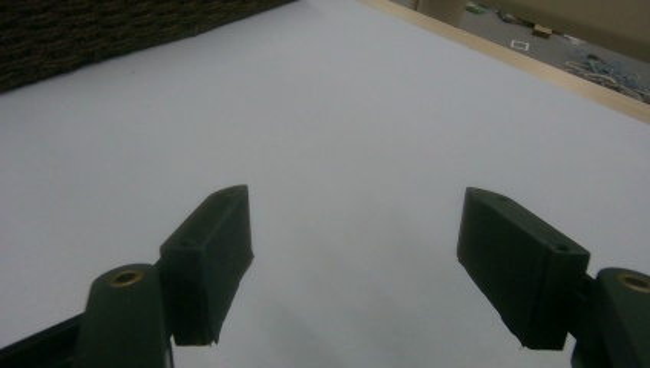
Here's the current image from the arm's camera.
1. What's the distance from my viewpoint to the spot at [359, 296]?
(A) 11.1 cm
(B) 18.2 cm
B
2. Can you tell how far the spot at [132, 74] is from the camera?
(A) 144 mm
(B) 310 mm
B
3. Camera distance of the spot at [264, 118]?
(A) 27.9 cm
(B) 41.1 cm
A
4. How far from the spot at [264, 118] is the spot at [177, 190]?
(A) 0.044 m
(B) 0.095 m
B
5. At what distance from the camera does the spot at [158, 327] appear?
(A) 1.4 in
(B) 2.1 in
B
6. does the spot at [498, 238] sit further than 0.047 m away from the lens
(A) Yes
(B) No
A
